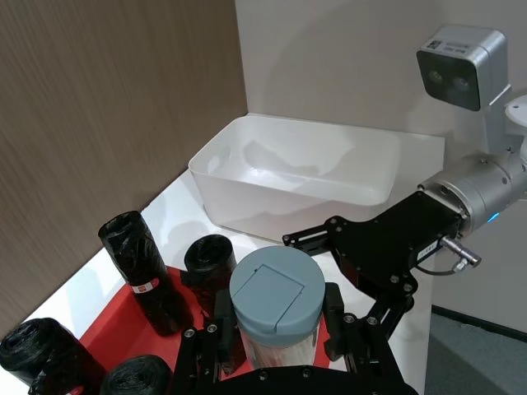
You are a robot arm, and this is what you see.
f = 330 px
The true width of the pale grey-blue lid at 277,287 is 4.9cm.
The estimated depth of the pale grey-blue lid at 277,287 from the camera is 17.2cm.
